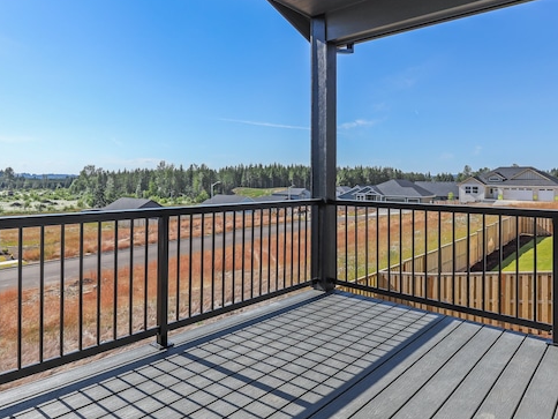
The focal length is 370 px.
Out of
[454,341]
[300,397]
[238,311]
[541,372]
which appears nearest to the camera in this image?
[300,397]

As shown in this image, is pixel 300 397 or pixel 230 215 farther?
pixel 230 215

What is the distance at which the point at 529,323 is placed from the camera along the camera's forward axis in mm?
2918

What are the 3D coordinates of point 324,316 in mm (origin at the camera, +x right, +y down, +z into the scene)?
(363, 881, 3205)

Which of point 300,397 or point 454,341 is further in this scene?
point 454,341

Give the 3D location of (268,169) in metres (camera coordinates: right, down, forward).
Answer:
(-0.13, -0.45, 4.11)

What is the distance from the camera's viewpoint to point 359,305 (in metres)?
3.53

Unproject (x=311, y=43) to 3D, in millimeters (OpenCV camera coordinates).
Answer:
(335, -1747, 3855)

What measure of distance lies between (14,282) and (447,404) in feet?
9.31

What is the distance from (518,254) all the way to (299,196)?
1.97m

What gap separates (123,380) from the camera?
6.73ft

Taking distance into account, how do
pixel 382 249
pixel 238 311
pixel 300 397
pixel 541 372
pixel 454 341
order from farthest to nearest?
pixel 382 249 > pixel 238 311 > pixel 454 341 > pixel 541 372 > pixel 300 397

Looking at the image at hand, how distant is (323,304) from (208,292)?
5.94 feet

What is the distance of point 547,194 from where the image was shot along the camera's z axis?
328 centimetres

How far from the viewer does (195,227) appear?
3.09 metres

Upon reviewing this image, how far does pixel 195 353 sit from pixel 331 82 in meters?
2.87

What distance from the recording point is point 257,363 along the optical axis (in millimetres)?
2338

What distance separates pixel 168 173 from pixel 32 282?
1.55m

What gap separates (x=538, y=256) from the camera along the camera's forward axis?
128 inches

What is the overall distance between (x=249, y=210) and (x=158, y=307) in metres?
1.06

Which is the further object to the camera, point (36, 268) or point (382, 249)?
point (382, 249)

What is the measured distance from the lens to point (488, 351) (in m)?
2.64

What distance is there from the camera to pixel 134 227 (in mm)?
2513
